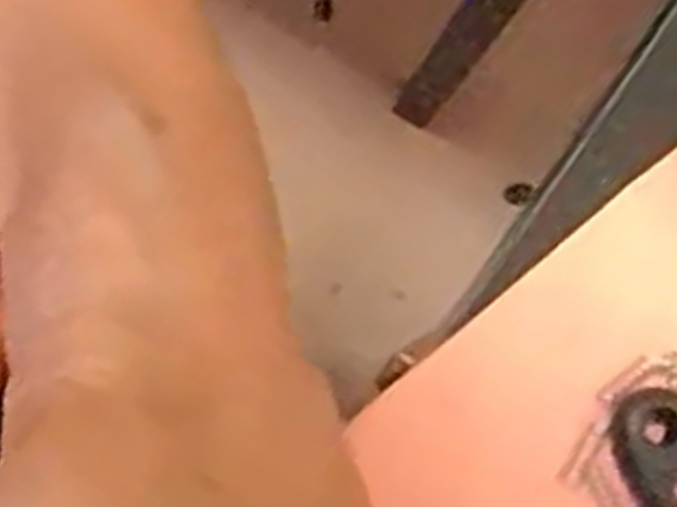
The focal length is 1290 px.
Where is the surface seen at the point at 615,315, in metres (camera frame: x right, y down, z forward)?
(0.045, 0.010, 0.219)

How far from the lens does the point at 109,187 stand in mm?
159

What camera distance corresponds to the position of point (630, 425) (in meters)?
0.215

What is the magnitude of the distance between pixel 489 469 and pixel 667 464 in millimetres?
28

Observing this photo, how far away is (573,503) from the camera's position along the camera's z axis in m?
0.212

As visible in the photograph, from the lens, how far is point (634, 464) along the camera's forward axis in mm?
214

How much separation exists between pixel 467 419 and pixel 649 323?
3.4cm

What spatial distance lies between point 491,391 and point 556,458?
0.58 inches

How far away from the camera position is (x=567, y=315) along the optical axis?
218mm

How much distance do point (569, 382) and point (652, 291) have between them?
0.068 feet

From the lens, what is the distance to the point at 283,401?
0.505 feet

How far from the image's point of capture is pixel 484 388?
21.4 cm

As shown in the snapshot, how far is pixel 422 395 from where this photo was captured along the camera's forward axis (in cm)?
21.2

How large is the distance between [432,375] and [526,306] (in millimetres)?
20

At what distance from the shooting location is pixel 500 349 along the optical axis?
0.216 meters

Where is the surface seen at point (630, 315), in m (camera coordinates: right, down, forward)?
(0.047, 0.010, 0.219)

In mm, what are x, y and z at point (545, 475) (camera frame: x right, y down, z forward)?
(32, 35, 213)
